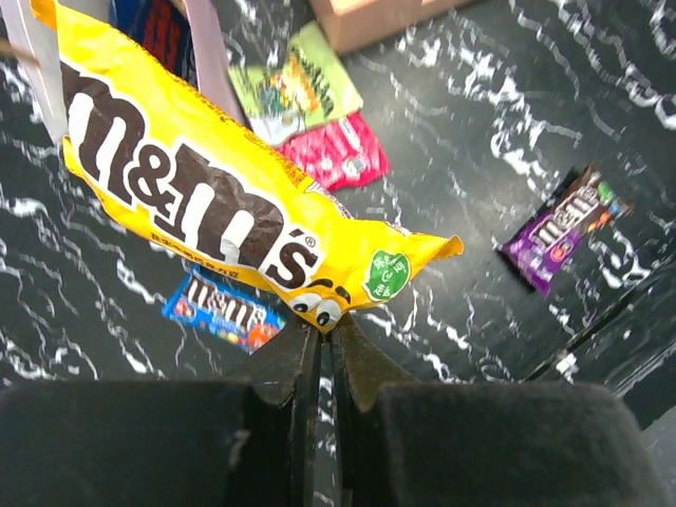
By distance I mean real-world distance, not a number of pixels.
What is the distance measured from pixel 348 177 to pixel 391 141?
5.8 centimetres

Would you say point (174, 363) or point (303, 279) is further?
point (174, 363)

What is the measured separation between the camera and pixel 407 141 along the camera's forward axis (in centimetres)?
40.6

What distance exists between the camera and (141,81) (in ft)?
0.294

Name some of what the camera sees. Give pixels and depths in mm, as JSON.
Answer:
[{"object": "yellow packet", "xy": [200, 195], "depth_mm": 95}, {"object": "pink packet", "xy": [340, 153], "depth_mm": 396}, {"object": "flat blue packet", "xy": [221, 311], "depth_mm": 387}]

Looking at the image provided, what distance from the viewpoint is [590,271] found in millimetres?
422

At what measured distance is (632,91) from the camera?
406 mm

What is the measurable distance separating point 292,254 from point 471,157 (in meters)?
0.357

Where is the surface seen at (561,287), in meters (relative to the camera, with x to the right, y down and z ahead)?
(0.238, 0.032, 0.423)

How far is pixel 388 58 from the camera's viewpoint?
0.398 metres

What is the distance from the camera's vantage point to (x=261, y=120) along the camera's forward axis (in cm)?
38.4

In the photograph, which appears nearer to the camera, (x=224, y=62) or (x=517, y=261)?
(x=224, y=62)

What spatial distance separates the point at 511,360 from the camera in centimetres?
42.9

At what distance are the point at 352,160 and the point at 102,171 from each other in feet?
1.035

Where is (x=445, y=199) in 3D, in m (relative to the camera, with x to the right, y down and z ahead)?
(0.114, -0.057, 0.412)

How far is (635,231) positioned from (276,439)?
49.1 centimetres

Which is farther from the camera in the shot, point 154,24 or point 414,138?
point 414,138

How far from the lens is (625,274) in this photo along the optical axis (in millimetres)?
423
